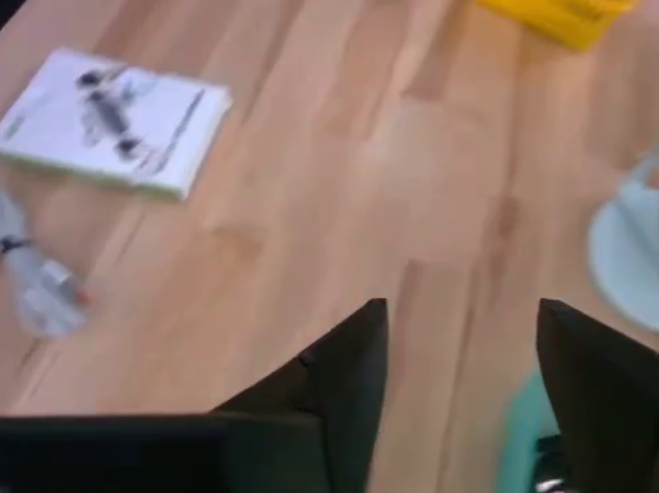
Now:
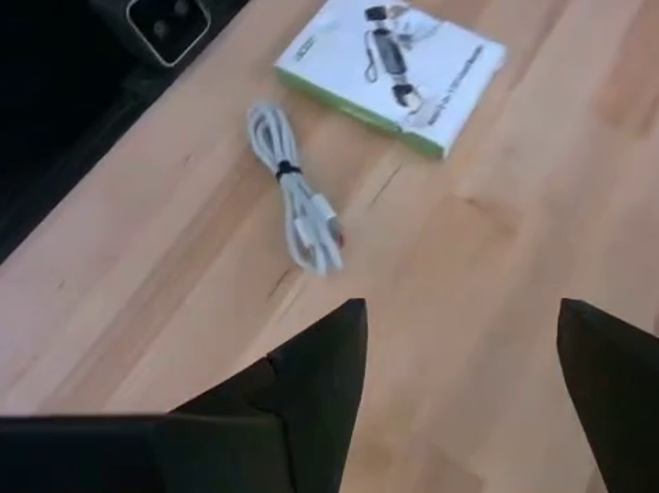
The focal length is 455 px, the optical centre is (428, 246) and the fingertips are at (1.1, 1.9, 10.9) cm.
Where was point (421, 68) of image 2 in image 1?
[143, 123]
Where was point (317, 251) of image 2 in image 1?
[49, 319]
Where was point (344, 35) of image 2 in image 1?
[57, 106]
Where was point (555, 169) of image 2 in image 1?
[292, 185]
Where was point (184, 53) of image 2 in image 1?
out of view
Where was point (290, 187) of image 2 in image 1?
[14, 263]
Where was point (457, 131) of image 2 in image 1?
[194, 171]
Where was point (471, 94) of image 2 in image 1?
[198, 135]
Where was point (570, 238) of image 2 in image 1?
[315, 242]
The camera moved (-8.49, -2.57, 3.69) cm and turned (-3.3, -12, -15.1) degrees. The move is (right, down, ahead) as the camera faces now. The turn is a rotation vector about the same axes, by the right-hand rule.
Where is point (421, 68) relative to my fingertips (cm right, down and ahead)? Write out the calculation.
Same point in image 1: (143, 123)
Lens distortion: small
Without the rotation = (143, 123) rotated by (3.3, 12, 15.1) degrees = (297, 54)
Parallax in x = 297 - 421 = -124 px
Pixels from centre = 297 - 428 = -131 px
Depth = (focal length · move right - pixels from centre · move ahead) / parallax = (455 · (-8.49) - (-131) · 3.69) / (-124) = (-3862.95 - (-483.39)) / (-124) = -3379.56 / (-124) = 27.3 cm
Right of the camera = (x - centre x) · depth / focal length = (421 - 428) · 27.3 / 455 = -0.4 cm
Down from the camera = (y - centre y) · depth / focal length = (68 - 246) · 27.3 / 455 = -10.7 cm
Offset = (right, down, depth) - fingertips = (-0.4, -10.7, 27.3) - (1.1, 1.9, 10.9) = (-1.5, -12.6, 16.4) cm
Between the fingers? no
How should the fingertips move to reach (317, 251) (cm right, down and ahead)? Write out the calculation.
Same point in image 1: (49, 319)
Lens distortion: small
Without the rotation = (49, 319) rotated by (3.3, 12, 15.1) degrees = (186, 209)
Parallax in x = 186 - 317 = -131 px
Pixels from centre = 186 - 428 = -242 px
Depth = (focal length · move right - pixels from centre · move ahead) / parallax = (455 · (-8.49) - (-242) · 3.69) / (-131) = (-3862.95 - (-892.98)) / (-131) = -2969.97 / (-131) = 22.7 cm
Right of the camera = (x - centre x) · depth / focal length = (317 - 428) · 22.7 / 455 = -5.5 cm
Down from the camera = (y - centre y) · depth / focal length = (251 - 246) · 22.7 / 455 = 0.2 cm
Offset = (right, down, depth) - fingertips = (-5.5, 0.2, 22.7) - (1.1, 1.9, 10.9) = (-6.6, -1.7, 11.8) cm
Between the fingers? no
